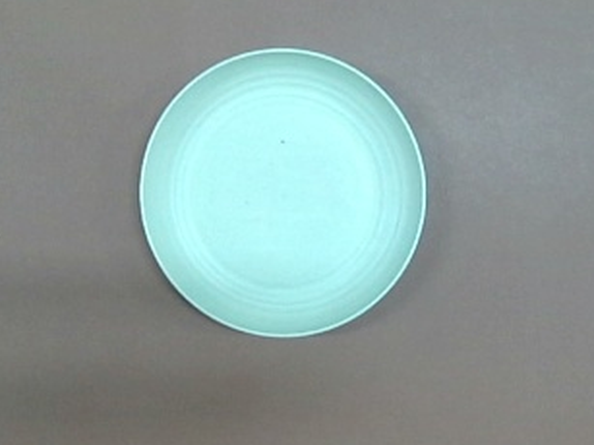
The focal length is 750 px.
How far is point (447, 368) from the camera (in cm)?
63.8
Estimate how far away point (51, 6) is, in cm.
59.1
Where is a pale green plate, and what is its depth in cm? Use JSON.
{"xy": [283, 169], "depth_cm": 60.9}
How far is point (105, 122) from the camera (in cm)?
60.5
